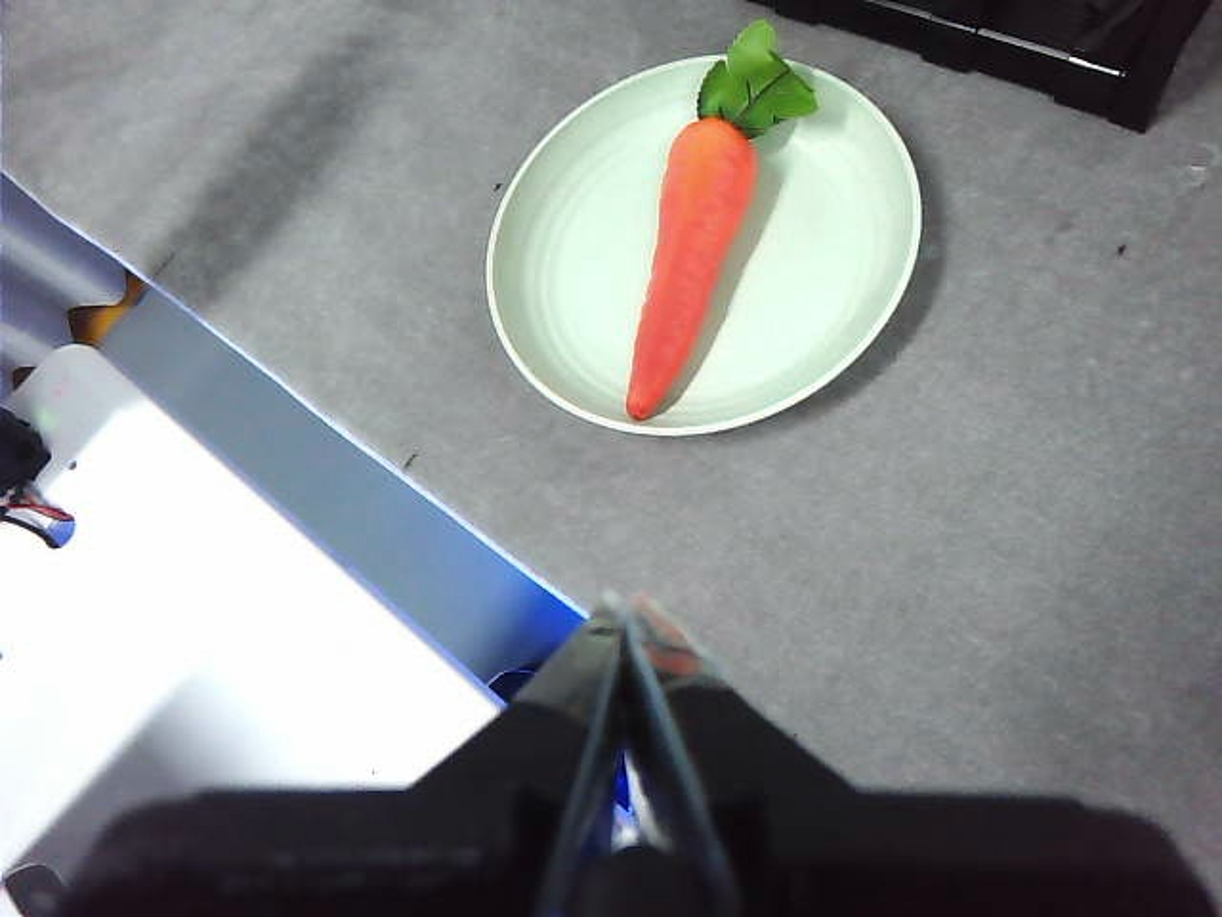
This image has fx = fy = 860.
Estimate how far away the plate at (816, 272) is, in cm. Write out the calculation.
Physical span ≈ 19.9 cm
Edges: (489, 246), (917, 246)
Span in the image = 917 − 489 = 428 px
Depth = focal length × physical span / span in the image = 860 × 19.9 / 428 = 40.0 cm
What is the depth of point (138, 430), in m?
0.476
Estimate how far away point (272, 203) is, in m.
0.510
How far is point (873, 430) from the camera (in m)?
0.368
